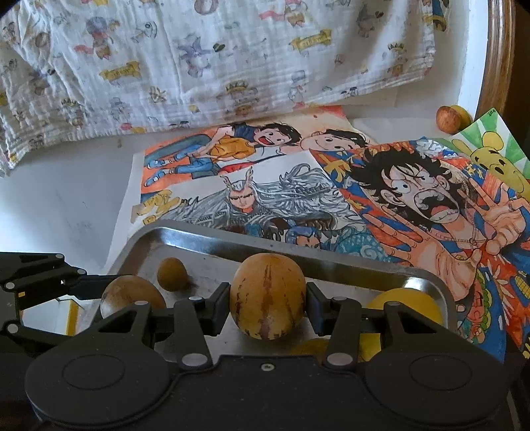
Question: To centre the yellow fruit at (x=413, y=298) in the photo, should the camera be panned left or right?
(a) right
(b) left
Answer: a

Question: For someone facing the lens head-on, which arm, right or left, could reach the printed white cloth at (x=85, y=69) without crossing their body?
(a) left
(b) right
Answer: b

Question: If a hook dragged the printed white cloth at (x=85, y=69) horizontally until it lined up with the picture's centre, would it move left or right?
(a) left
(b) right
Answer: b

